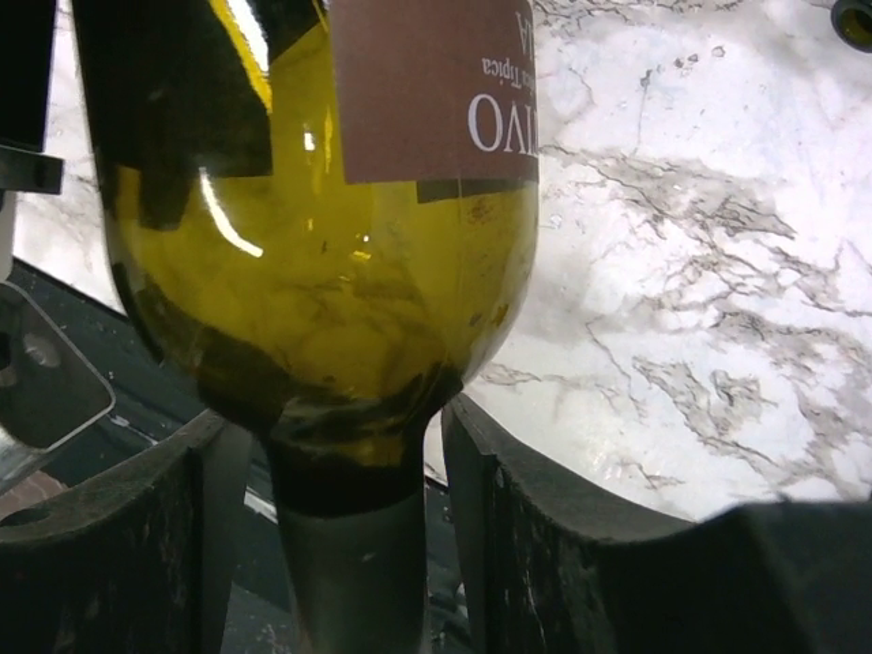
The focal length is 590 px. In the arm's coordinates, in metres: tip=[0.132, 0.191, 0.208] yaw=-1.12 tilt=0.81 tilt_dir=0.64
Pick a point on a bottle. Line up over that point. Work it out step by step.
Bottle: at (314, 126)
Where the gripper would land: (350, 405)
Error right in the image: about 0.013 m (measured in the arm's xy plane; from this camera angle, the point appears left of the landing spot)
Error up in the image: about 0.050 m
Image right, in the arm's axes = (cos(yaw), sin(yaw)) = (cos(-1.12), sin(-1.12)) = (0.436, -0.900)
Image up, in the arm's axes = (-sin(yaw), cos(yaw)) = (0.900, 0.436)
Move = error right * image right + error up * image up = 0.013 * (0.436, -0.900) + 0.050 * (0.900, 0.436) = (0.051, 0.010) m
Target = tip + move = (0.132, 0.191) + (0.051, 0.010) = (0.183, 0.201) m
Length of the move = sqrt(0.051^2 + 0.010^2) = 0.052 m
Already lined up (within 0.02 m)? 0.052 >= 0.02, so no
